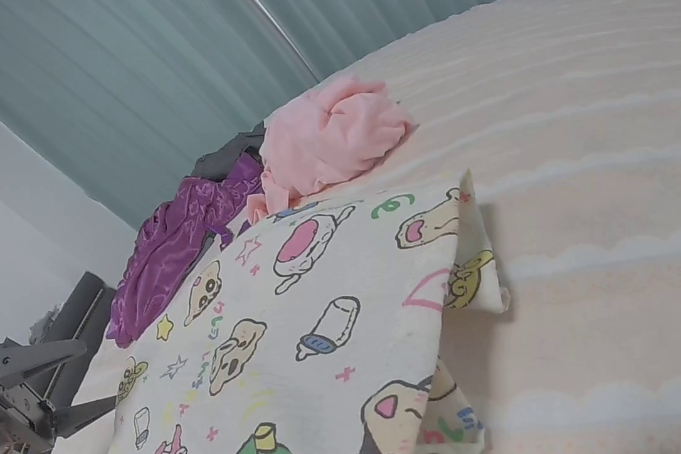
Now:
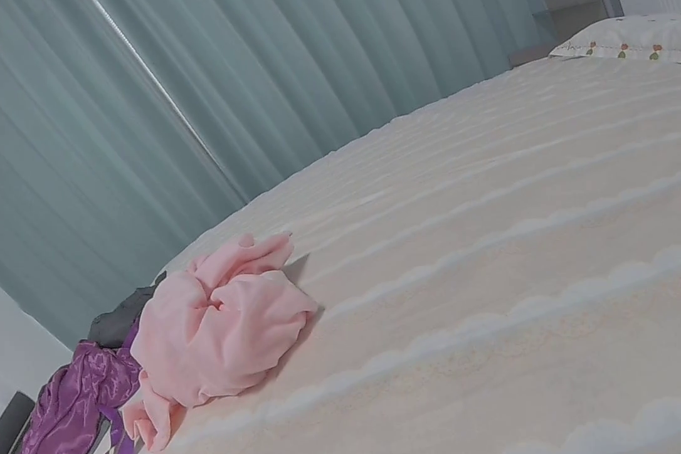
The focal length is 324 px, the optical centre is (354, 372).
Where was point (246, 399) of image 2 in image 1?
[356, 181]
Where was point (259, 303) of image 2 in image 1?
[374, 110]
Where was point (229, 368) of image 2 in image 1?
[352, 149]
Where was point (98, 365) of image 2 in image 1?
[205, 192]
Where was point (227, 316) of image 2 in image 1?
[349, 117]
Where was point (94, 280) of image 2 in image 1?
[162, 163]
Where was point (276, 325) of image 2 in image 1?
[386, 126]
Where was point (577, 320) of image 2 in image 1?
[595, 116]
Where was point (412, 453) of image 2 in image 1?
[485, 172]
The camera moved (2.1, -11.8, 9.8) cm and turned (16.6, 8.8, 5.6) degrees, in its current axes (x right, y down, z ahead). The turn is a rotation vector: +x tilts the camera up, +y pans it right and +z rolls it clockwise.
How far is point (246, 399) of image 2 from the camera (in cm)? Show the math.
Match in image 1: (356, 181)
Lens distortion: too large to triangulate
Depth by eye ≈ 23.7 cm
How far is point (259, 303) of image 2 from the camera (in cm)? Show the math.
Match in image 1: (374, 110)
Lens distortion: too large to triangulate
Depth by eye ≈ 22.2 cm
